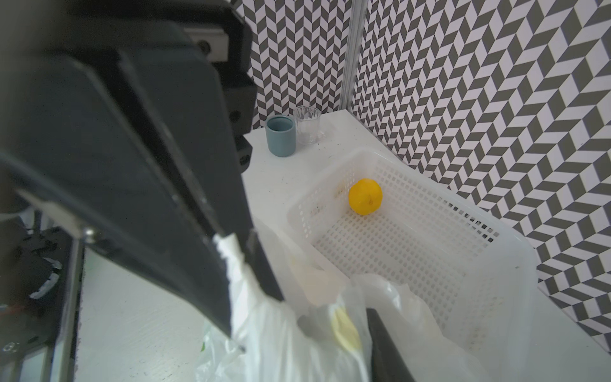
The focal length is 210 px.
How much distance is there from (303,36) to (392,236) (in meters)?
0.539

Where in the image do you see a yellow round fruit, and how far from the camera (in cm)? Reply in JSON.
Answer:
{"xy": [365, 196], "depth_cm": 44.7}

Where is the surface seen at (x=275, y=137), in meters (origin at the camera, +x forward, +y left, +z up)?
(0.549, 0.108, 0.145)

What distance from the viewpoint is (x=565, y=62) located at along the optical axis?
1.016ft

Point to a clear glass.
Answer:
(307,129)

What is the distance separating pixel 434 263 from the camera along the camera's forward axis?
438mm

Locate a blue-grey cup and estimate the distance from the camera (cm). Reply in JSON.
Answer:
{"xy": [280, 135], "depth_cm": 54.4}

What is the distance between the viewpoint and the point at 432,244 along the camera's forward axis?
442 mm

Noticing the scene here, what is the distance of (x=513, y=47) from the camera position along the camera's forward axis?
1.159 feet

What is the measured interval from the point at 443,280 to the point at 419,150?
307mm

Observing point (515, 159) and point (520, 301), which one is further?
point (515, 159)

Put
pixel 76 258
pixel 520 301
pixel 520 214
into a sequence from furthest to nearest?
pixel 520 214
pixel 76 258
pixel 520 301

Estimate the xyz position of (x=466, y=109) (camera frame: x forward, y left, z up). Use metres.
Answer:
(0.439, -0.305, 0.171)

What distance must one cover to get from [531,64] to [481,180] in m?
0.202

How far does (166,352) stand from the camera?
29.8 cm

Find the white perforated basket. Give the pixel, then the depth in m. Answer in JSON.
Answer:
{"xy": [413, 251], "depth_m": 0.452}

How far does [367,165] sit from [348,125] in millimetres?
316

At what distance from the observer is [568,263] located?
37.6 centimetres

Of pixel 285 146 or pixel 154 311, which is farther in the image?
pixel 285 146

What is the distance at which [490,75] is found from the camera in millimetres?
388

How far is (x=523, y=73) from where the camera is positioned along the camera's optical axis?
1.148ft
